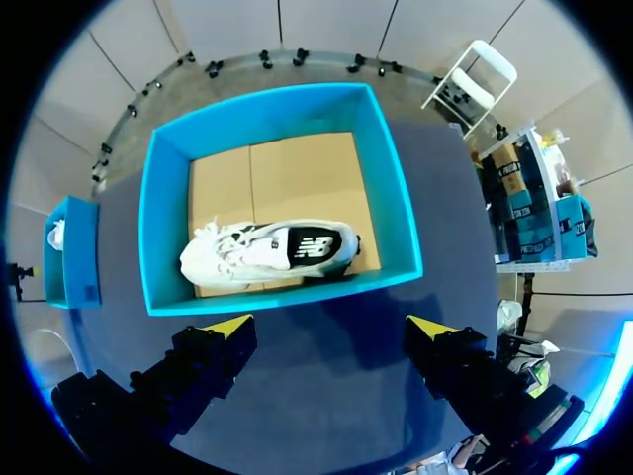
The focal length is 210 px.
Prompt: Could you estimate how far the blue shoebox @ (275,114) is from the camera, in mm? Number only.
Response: 295

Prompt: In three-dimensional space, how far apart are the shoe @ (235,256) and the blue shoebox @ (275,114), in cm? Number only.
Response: 24.1

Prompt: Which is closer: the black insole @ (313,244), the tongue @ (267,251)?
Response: tongue

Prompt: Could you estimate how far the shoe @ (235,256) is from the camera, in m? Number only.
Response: 0.260

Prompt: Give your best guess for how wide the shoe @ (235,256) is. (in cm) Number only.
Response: 7.4

